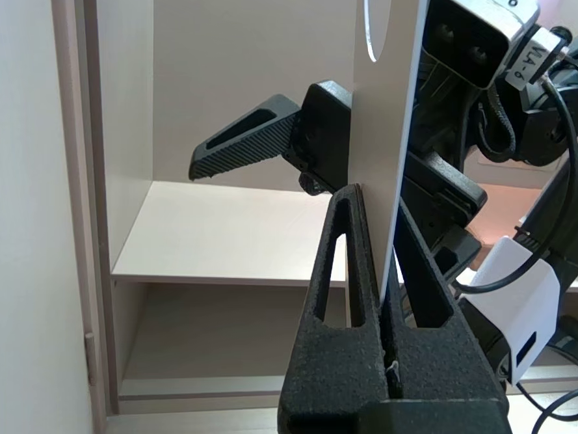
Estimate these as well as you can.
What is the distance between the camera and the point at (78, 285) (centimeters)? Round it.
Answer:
79 cm.
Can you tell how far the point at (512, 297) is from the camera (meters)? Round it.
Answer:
0.42 m.
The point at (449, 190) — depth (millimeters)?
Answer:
228 mm.
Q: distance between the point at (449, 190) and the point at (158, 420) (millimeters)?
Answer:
988 mm.
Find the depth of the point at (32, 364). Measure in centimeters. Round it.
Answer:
55 cm.
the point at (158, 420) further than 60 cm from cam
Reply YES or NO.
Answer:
YES.
